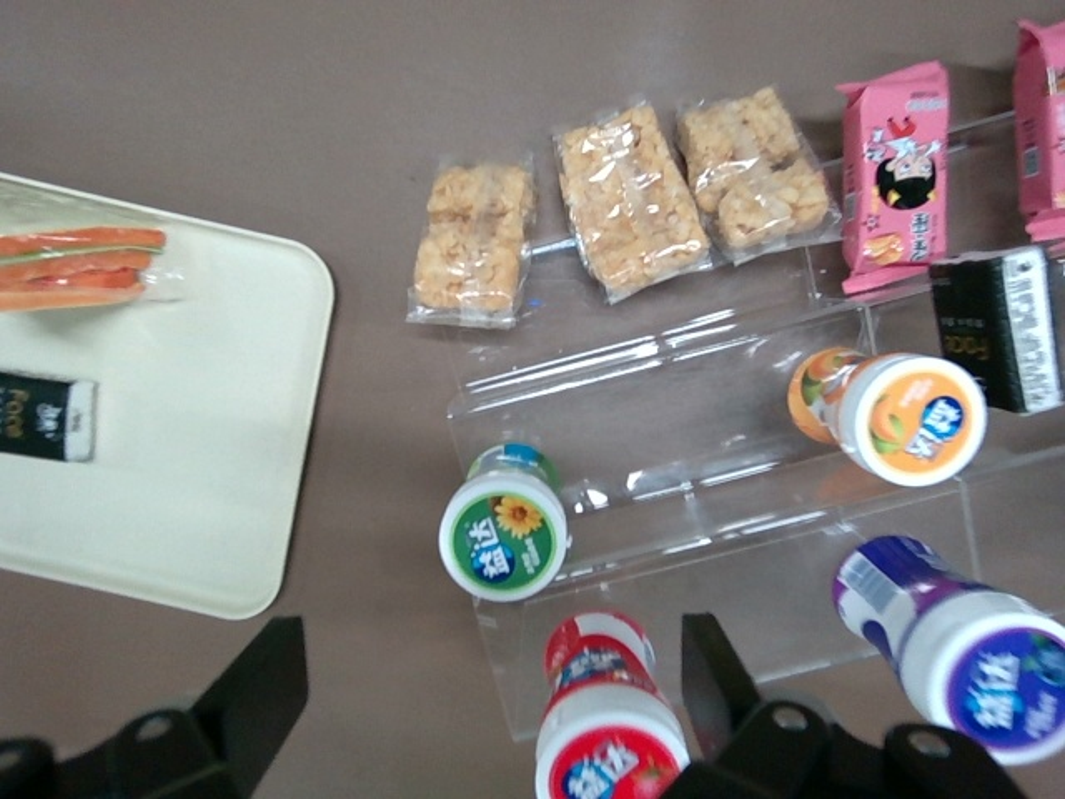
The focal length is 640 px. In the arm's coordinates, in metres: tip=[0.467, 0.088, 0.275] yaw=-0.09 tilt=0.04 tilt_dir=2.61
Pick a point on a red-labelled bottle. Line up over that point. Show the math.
Red-labelled bottle: pixel (609, 733)
Where the gripper would land: (527, 496)
Error right in the image ≈ 0.030 m
Error up in the image ≈ -0.066 m
Image right, in the arm's axes = (cos(yaw), sin(yaw)) = (cos(-0.09), sin(-0.09)) = (0.996, -0.090)
Image up, in the arm's axes = (-sin(yaw), cos(yaw)) = (0.090, 0.996)
Move = error right · image right + error up · image up = 0.030 · (0.996, -0.090) + (-0.066) · (0.090, 0.996) = (0.024, -0.068) m
New position = tip + move = (0.467, 0.088) + (0.024, -0.068) = (0.491, 0.020) m
Distance to move = √(0.024² + (-0.068)²) = 0.072 m
Lined up before the move (within 0.02 m)? 0.072 ≥ 0.02, so no
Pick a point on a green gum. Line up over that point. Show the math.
Green gum: pixel (501, 530)
Where the gripper would land: (527, 496)
Error right in the image ≈ -0.012 m
Error up in the image ≈ -0.014 m
Image right, in the arm's axes = (cos(yaw), sin(yaw)) = (cos(-0.09), sin(-0.09)) = (0.996, -0.090)
Image up, in the arm's axes = (-sin(yaw), cos(yaw)) = (0.090, 0.996)
Move = error right · image right + error up · image up = -0.012 · (0.996, -0.090) + (-0.014) · (0.090, 0.996) = (-0.013, -0.013) m
New position = tip + move = (0.467, 0.088) + (-0.013, -0.013) = (0.454, 0.075) m
Distance to move = √((-0.013)² + (-0.013)²) = 0.018 m
Lined up before the move (within 0.02 m)? 0.018 < 0.02, so yes
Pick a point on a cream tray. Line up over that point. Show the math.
Cream tray: pixel (185, 433)
Where the gripper would land: (527, 496)
Error right in the image ≈ -0.245 m
Error up in the image ≈ 0.002 m
Image right, in the arm's axes = (cos(yaw), sin(yaw)) = (cos(-0.09), sin(-0.09)) = (0.996, -0.090)
Image up, in the arm's axes = (-sin(yaw), cos(yaw)) = (0.090, 0.996)
Move = error right · image right + error up · image up = -0.245 · (0.996, -0.090) + 0.002 · (0.090, 0.996) = (-0.244, 0.024) m
New position = tip + move = (0.467, 0.088) + (-0.244, 0.024) = (0.223, 0.112) m
Distance to move = √((-0.244)² + 0.024²) = 0.245 m
Lined up before the move (within 0.02 m)? 0.245 ≥ 0.02, so no
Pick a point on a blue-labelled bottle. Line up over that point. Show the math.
Blue-labelled bottle: pixel (959, 640)
Where the gripper would land: (527, 496)
Error right in the image ≈ 0.147 m
Error up in the image ≈ -0.035 m
Image right, in the arm's axes = (cos(yaw), sin(yaw)) = (cos(-0.09), sin(-0.09)) = (0.996, -0.090)
Image up, in the arm's axes = (-sin(yaw), cos(yaw)) = (0.090, 0.996)
Move = error right · image right + error up · image up = 0.147 · (0.996, -0.090) + (-0.035) · (0.090, 0.996) = (0.143, -0.048) m
New position = tip + move = (0.467, 0.088) + (0.143, -0.048) = (0.610, 0.040) m
Distance to move = √(0.143² + (-0.048)²) = 0.151 m
Lined up before the move (within 0.02 m)? 0.151 ≥ 0.02, so no
